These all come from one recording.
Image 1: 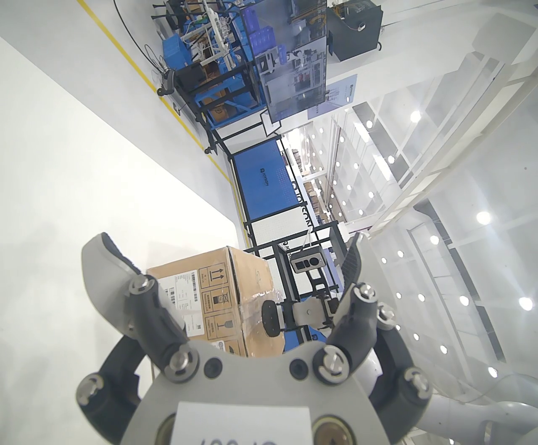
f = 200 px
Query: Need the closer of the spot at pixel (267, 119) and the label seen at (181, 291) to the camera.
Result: label seen at (181, 291)
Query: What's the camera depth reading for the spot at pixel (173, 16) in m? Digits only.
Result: 2.81
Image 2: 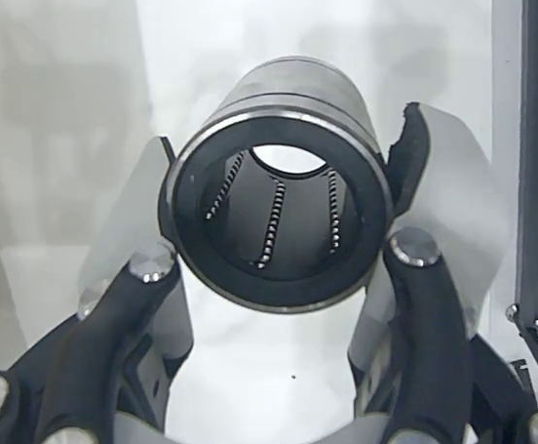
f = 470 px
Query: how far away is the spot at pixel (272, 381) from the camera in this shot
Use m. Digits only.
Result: 0.32
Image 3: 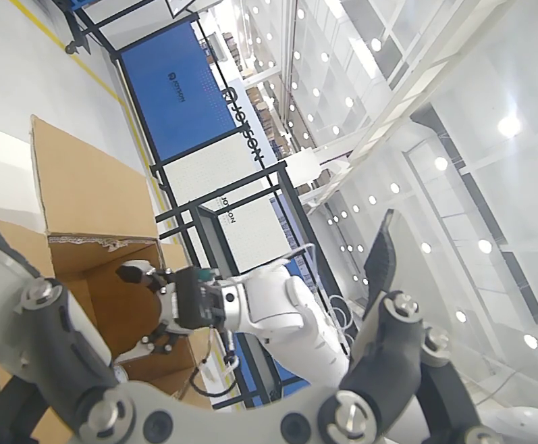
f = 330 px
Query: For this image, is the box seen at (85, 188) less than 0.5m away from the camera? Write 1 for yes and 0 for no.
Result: 1
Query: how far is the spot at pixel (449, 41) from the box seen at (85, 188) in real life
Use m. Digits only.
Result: 5.31
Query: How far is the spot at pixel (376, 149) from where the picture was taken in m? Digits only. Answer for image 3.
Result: 6.33
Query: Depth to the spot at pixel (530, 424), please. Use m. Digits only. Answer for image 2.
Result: 0.08
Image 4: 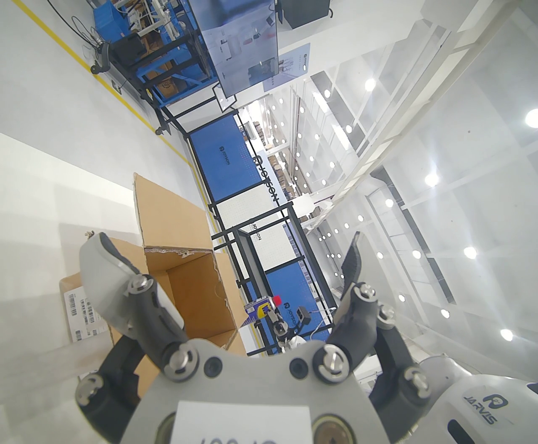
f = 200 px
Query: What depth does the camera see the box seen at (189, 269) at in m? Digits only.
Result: 0.59
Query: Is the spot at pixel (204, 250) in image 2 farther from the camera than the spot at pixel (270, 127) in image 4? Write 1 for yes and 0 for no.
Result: 0
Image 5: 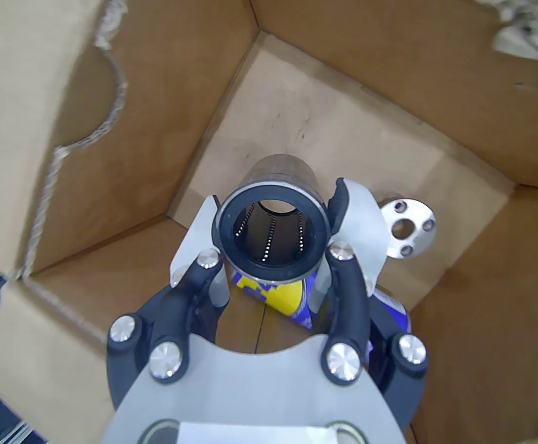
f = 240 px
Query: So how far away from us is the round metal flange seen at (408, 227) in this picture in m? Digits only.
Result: 0.21
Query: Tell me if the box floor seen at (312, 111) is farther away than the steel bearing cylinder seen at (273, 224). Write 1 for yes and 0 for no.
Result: 1
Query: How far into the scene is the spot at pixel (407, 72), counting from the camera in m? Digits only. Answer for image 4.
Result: 3.86
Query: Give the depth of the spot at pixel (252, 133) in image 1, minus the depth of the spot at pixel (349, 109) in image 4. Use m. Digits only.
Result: -0.59
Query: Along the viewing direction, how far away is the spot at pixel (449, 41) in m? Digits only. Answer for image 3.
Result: 4.32
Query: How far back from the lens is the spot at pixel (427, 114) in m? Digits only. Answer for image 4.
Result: 4.12
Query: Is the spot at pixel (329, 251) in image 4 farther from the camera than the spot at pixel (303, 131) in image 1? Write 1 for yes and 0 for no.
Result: 1
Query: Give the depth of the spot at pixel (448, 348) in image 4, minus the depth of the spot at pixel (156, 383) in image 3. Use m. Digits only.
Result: 3.95
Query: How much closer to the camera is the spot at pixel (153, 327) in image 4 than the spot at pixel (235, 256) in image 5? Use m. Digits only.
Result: 0.03
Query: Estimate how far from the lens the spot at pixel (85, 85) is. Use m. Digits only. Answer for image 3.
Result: 2.43
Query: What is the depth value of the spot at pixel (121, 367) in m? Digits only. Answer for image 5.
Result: 0.07
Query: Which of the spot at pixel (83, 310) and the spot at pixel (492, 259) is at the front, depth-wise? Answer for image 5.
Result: spot at pixel (83, 310)
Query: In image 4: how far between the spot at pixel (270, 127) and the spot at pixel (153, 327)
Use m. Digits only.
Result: 5.73
